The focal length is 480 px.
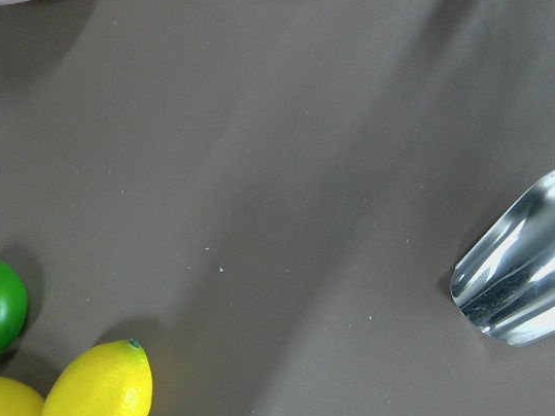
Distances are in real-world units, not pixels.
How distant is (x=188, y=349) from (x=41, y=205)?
16.7 cm

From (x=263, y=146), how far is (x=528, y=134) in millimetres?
204

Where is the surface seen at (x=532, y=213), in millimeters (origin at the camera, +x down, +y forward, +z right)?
(4, 332, 181)

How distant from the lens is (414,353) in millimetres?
353

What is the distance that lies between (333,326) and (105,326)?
17.7 centimetres

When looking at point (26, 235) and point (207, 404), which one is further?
point (26, 235)

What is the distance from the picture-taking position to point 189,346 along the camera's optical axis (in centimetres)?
37.1

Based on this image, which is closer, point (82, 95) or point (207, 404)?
point (207, 404)

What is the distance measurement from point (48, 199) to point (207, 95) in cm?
15.3

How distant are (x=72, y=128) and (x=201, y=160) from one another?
111mm

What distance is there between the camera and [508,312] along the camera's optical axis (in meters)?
0.34

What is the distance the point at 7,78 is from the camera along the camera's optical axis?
0.40 metres

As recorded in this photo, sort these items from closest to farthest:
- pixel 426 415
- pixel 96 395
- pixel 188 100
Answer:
pixel 96 395 → pixel 426 415 → pixel 188 100

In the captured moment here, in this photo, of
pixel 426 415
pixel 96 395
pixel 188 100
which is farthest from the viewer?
pixel 188 100

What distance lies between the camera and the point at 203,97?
0.38m

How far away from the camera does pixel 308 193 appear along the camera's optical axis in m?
0.37

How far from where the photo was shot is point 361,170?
366mm

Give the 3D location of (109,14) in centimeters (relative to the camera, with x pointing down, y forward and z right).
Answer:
(-16.1, 39.7, -13.9)

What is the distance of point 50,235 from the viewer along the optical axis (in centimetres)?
38.9

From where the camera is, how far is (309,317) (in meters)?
0.36

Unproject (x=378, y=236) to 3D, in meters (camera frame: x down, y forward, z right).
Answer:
(0.022, 0.362, 0.077)

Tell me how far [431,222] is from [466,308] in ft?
0.22

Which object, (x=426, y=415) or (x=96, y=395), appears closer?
(x=96, y=395)
